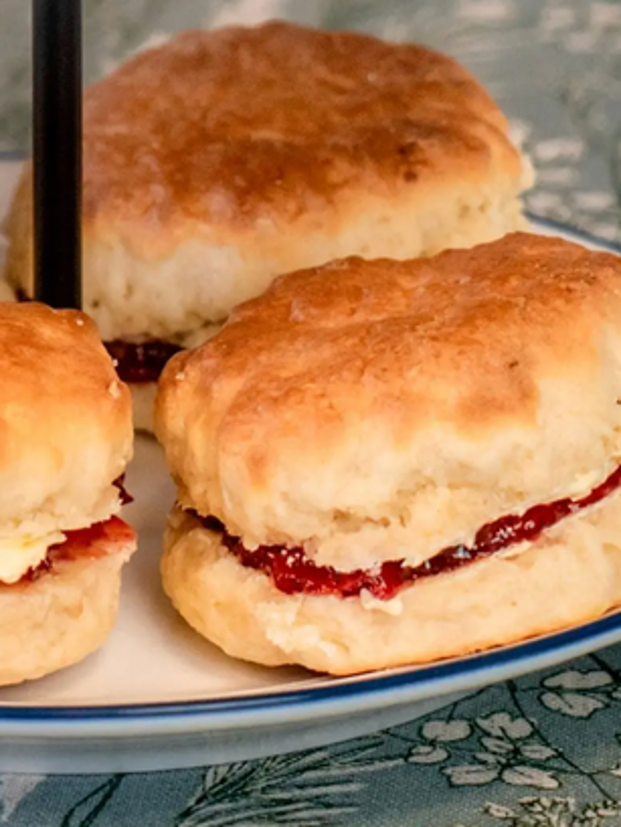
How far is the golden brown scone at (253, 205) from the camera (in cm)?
64.3
